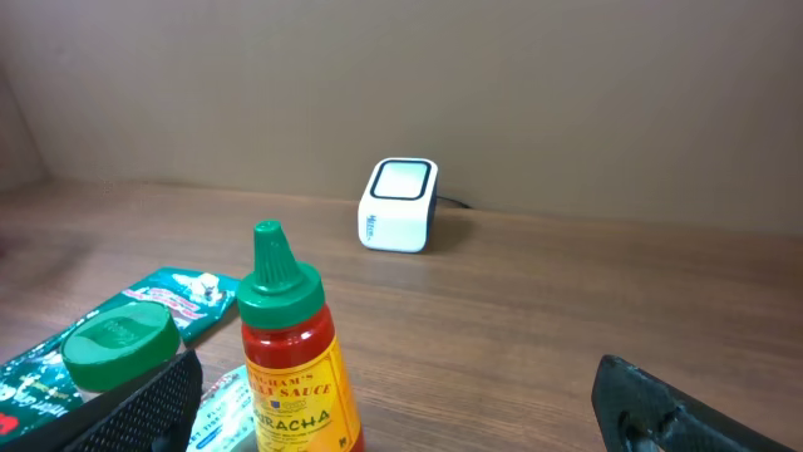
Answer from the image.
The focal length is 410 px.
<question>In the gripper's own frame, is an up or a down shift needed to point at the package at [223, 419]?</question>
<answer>Down.</answer>
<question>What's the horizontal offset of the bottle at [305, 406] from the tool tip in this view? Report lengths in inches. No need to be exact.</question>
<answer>Left 2 in.</answer>
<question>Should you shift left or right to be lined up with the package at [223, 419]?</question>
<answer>Left.</answer>
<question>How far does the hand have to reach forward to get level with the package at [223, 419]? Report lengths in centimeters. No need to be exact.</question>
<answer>11 cm.</answer>
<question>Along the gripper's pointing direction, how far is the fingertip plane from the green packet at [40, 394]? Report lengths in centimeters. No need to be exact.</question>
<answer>16 cm.</answer>
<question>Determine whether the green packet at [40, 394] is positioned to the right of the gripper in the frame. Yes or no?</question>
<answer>No.</answer>
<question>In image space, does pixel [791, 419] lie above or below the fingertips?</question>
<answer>Below.</answer>
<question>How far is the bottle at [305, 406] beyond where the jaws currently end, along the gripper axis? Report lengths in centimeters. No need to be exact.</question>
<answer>7 cm.</answer>
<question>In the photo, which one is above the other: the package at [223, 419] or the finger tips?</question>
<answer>The finger tips.</answer>
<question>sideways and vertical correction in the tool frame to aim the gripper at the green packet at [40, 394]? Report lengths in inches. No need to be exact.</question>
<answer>Left 11 in, down 7 in.</answer>
